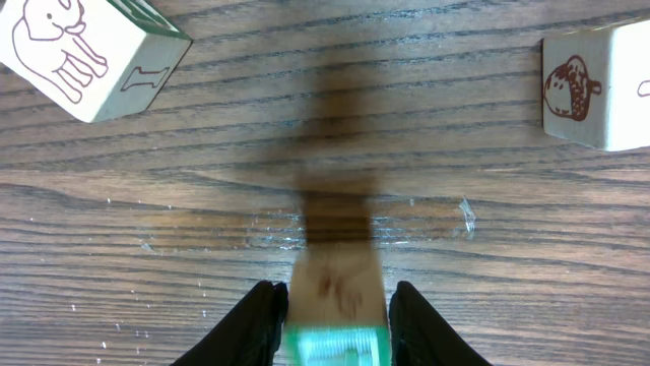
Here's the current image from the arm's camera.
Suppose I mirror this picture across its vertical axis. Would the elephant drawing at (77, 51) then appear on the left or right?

Right.

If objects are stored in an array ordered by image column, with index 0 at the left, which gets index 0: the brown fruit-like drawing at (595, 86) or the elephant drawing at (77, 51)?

The elephant drawing.

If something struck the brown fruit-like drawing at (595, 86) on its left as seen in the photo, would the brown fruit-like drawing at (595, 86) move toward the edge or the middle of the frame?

The edge.

